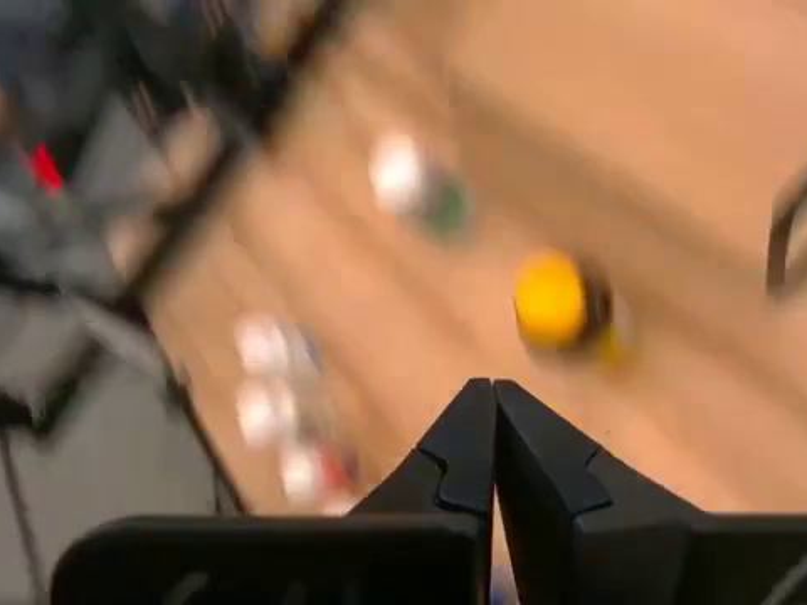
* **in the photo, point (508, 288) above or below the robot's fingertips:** above
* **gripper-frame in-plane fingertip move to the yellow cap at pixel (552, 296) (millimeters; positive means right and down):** [+59, +65]
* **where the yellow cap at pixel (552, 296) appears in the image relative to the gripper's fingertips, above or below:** above
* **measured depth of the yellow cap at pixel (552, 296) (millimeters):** 360
